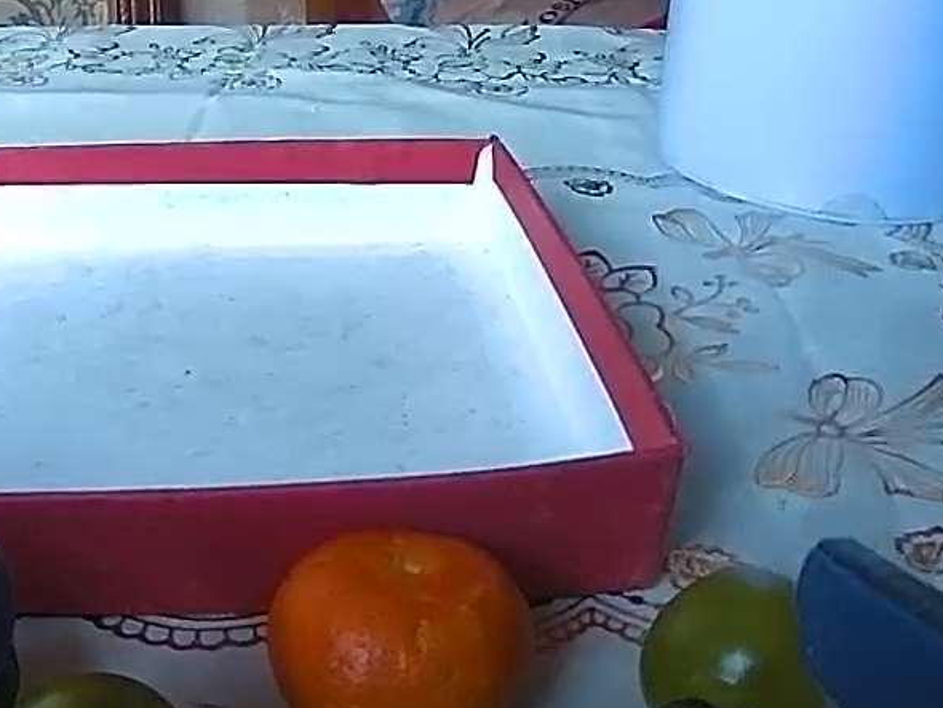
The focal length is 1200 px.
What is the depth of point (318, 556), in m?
0.199
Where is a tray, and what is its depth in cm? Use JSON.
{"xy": [160, 373], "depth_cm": 30.8}
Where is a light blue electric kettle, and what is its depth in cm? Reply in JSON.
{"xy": [852, 19], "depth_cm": 41.8}
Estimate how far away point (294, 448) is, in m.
0.278
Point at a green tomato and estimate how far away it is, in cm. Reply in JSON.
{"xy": [720, 668], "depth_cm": 18.0}
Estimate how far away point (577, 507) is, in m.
0.220
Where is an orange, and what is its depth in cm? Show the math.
Location: (400, 640)
Endpoints: (267, 646), (531, 646)
Apparent size = 531 - 267 = 264 px
Real size: about 4.4 cm
Depth = focal length * real size / apparent size = 1200 * 4.4 / 264 = 20.0 cm
